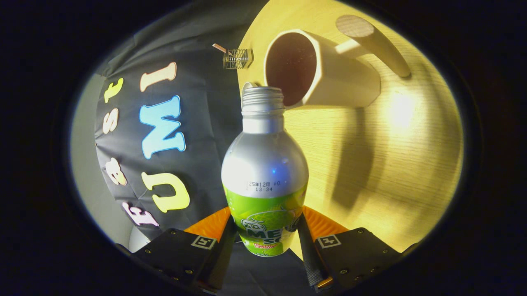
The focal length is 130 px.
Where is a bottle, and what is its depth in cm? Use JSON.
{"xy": [264, 167], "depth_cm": 7.7}
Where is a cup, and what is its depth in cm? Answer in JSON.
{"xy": [317, 73], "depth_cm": 6.6}
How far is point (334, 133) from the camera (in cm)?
20.9
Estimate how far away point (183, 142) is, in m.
0.642
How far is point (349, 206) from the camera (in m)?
0.200
